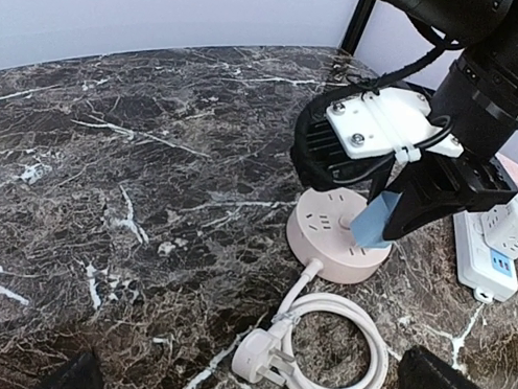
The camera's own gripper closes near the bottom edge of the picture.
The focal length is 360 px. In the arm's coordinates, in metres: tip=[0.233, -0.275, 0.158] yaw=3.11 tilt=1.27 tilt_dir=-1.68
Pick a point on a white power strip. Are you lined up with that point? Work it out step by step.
White power strip: at (487, 271)
Spot straight below the gripper: below the picture
Offset right in the picture ~ 0.297 m
Offset up in the picture ~ 0.146 m
Picture right, in the arm's axes = (cos(yaw), sin(yaw)) = (cos(3.11), sin(3.11)) = (-1.000, 0.032)
Picture up, in the arm's axes = (-sin(yaw), cos(yaw)) = (-0.032, -1.000)
Move = offset right * picture right + offset up * picture up = 0.297 * (-1.000, 0.032) + 0.146 * (-0.032, -1.000) = (-0.302, -0.136) m
Goal = tip + move = (0.233, -0.275) + (-0.302, -0.136) = (-0.069, -0.411) m
Length of the move = sqrt((-0.302)**2 + (-0.136)**2) = 0.331 m
Lined up (within 0.02 m)? 0.331 >= 0.02, so no
